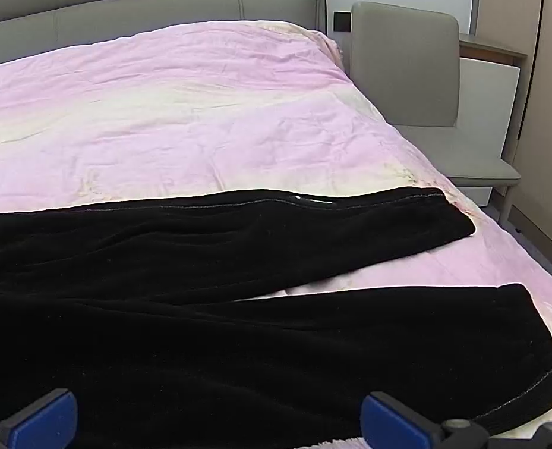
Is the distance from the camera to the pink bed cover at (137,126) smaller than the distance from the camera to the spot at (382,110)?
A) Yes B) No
A
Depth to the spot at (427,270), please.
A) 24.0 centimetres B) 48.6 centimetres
B
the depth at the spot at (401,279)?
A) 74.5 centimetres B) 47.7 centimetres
B
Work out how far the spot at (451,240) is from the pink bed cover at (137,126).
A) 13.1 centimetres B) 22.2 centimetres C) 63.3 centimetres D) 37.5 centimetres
C
